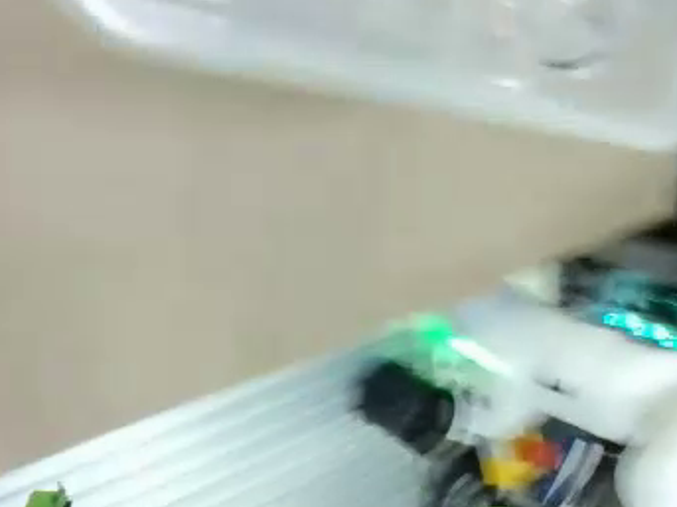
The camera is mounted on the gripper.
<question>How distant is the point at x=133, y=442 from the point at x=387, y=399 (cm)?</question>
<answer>29.2</answer>
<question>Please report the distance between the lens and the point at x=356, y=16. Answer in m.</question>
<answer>0.508</answer>
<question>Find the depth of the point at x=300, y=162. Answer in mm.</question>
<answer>513</answer>
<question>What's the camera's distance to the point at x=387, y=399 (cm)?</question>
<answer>79.7</answer>
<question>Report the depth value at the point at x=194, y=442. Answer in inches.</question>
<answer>27.5</answer>
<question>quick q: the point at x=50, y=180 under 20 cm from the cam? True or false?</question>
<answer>false</answer>
